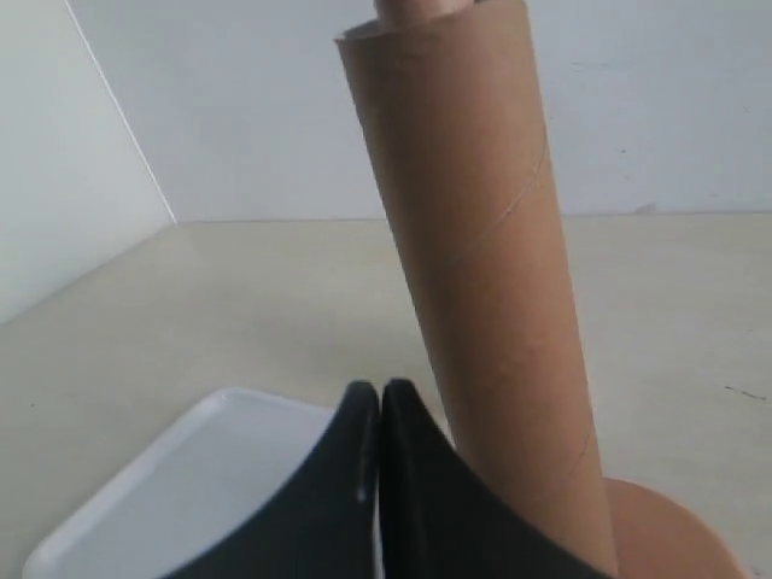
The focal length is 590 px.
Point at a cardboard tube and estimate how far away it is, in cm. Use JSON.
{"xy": [446, 87], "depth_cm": 14.1}
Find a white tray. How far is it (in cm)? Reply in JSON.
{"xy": [223, 458], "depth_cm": 44.3}
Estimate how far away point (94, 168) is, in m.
1.006
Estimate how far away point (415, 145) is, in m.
0.150
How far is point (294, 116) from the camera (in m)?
0.794
